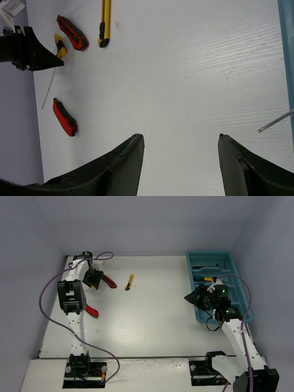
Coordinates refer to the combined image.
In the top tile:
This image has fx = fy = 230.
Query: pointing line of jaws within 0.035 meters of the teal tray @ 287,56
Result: No.
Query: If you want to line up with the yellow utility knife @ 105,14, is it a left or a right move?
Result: left
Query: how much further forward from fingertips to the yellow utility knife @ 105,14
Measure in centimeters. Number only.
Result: 36.7
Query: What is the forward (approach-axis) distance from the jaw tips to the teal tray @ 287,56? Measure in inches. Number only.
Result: 2.6
